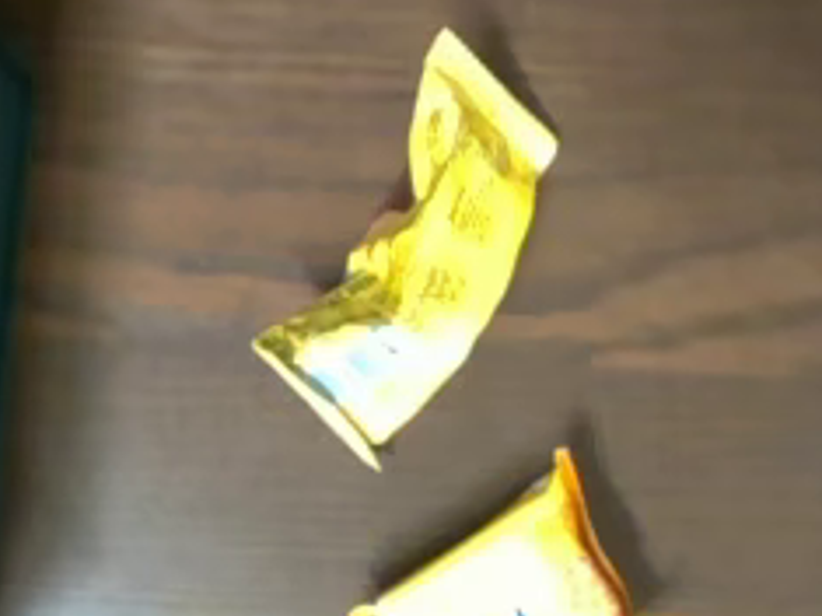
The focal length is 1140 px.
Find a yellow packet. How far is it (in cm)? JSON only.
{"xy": [372, 351], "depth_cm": 29.8}
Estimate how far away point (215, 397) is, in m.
0.333
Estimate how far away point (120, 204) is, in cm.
33.8
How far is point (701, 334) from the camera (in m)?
0.337
